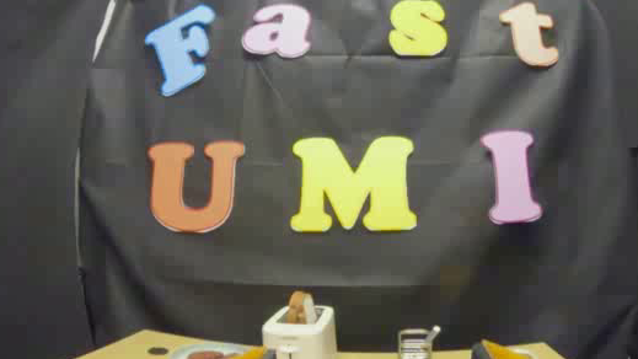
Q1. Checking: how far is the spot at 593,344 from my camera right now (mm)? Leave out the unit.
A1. 916

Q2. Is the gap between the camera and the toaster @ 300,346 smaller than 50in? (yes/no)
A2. yes

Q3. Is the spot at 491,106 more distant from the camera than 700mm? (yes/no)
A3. yes

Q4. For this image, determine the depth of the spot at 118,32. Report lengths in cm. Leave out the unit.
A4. 140.2

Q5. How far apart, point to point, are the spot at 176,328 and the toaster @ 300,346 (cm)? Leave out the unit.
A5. 63.0

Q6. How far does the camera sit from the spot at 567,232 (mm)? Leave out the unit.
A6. 998

